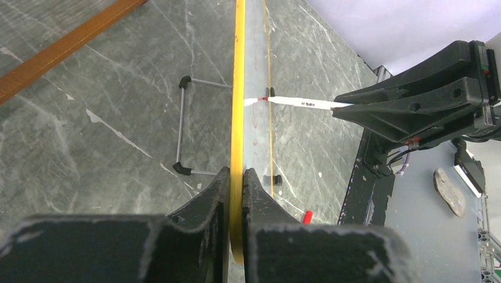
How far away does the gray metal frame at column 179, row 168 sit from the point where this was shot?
0.357 metres.
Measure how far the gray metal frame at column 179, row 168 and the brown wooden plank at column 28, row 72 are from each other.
0.210 metres.
